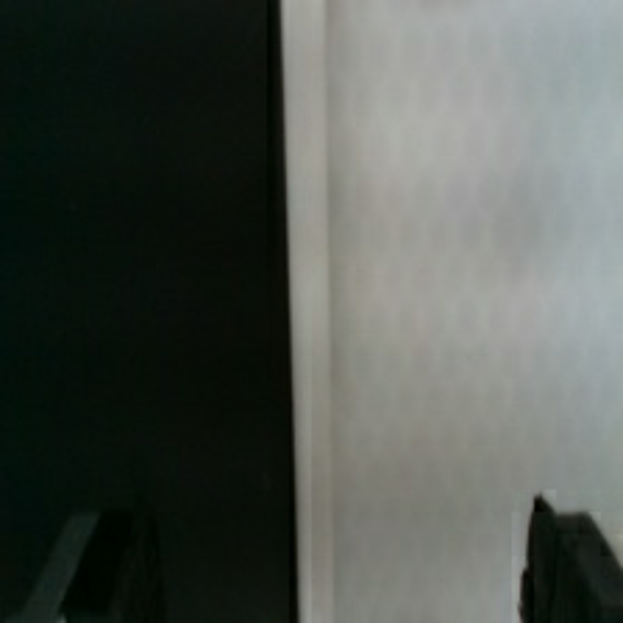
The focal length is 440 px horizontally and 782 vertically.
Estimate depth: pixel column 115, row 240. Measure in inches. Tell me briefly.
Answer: Looks like 4.3 inches.
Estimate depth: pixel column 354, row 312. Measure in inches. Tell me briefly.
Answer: Looks like 4.0 inches.
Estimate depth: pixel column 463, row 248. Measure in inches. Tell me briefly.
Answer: Looks like 3.9 inches.
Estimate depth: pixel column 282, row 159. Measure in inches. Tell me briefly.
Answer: Looks like 4.1 inches.
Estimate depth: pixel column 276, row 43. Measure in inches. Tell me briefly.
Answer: Looks like 3.9 inches.
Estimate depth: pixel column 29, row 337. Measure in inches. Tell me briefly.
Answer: Looks like 4.3 inches.
